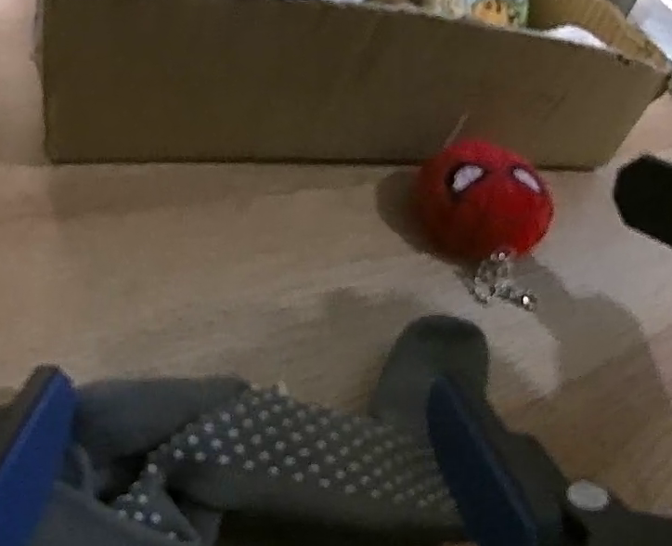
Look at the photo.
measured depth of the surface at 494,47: 17 centimetres
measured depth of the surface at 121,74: 14 centimetres
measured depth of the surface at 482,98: 19 centimetres
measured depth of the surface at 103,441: 11 centimetres
